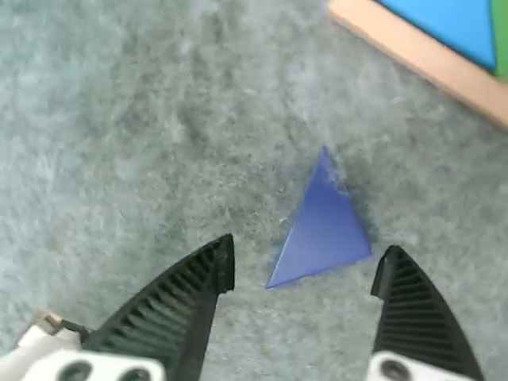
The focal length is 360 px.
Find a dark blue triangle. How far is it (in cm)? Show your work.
Location: (321, 226)
Opposite edges: (292, 216), (369, 245)
Apparent size = sqrt((369 - 292)**2 + (245 - 216)**2) = 82 px
Physical size ~ 3.4 cm
Depth = focal length * physical size / apparent size = 360 * 3.4 / 82 = 14.9 cm
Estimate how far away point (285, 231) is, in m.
0.159
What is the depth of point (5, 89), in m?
0.174
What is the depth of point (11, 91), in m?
0.174
